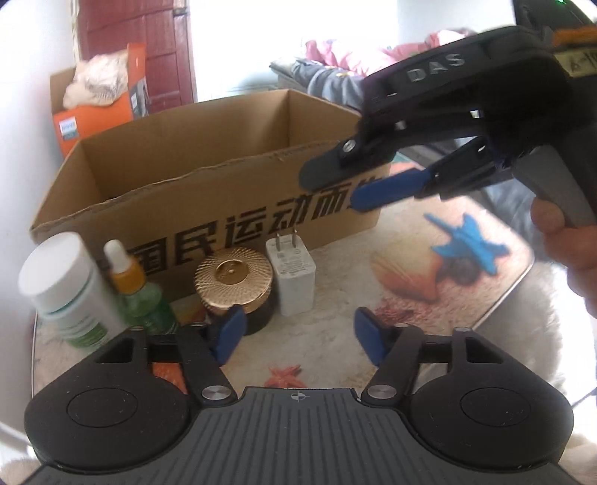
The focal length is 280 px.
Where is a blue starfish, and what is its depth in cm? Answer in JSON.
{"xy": [470, 238], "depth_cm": 29.5}
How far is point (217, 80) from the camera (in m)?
1.666
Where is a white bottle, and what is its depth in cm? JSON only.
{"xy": [66, 291], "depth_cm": 10.6}
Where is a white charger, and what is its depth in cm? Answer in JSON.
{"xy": [294, 276], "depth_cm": 18.7}
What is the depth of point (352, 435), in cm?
4.8
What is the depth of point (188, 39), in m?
1.375
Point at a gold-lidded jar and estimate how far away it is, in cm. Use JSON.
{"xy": [234, 279], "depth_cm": 18.6}
